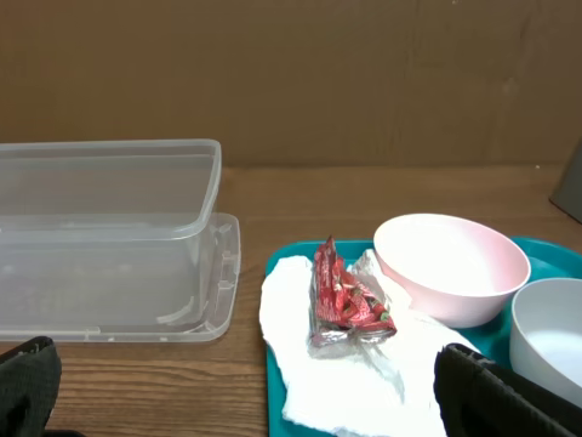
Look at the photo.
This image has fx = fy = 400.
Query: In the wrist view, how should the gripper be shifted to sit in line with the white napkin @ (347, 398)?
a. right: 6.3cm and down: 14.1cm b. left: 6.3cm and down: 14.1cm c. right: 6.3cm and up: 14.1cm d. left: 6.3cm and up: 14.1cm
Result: a
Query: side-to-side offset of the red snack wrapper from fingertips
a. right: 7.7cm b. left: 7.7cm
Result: a
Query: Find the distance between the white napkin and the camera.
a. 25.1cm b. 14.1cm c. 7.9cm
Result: a
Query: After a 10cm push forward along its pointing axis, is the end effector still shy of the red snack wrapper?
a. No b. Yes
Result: b
